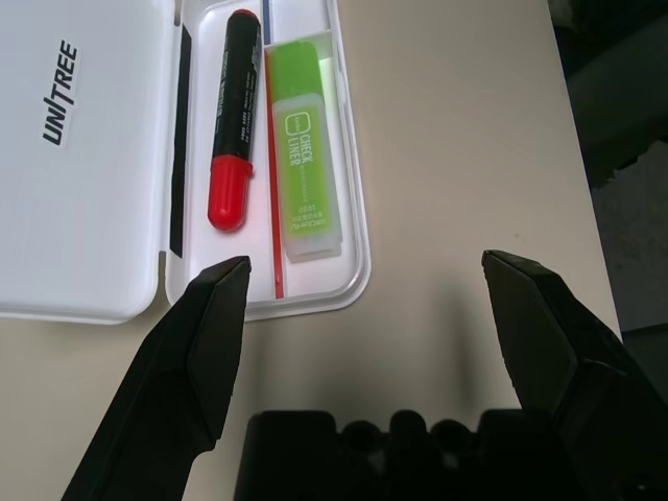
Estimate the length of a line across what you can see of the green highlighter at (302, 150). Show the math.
Physical span ≈ 2.4 cm
Edge pixels: (275, 154), (328, 147)
Apparent span = √((328 - 275)² + (154 - 147)²) = 53 px
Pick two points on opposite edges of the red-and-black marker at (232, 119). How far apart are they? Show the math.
Physical span ≈ 1.7 cm
Edge pixels: (217, 119), (253, 121)
Apparent span = √((253 - 217)² + (121 - 119)²) = 36 px
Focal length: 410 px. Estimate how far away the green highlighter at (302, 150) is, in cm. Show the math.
Depth = focal length × physical span / apparent span = 410 × 2.4 / 53 = 18.6 cm
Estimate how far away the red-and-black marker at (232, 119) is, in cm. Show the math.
Depth = focal length × physical span / apparent span = 410 × 1.7 / 36 = 19.4 cm
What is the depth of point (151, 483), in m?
0.075
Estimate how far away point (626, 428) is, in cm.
6.8
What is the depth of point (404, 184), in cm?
18.4
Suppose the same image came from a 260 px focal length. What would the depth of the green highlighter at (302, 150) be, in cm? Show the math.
Depth = focal length × physical span / apparent span = 260 × 2.4 / 53 = 11.8 cm
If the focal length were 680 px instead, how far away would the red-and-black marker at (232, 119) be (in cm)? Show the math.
Depth = focal length × physical span / apparent span = 680 × 1.7 / 36 = 32.1 cm
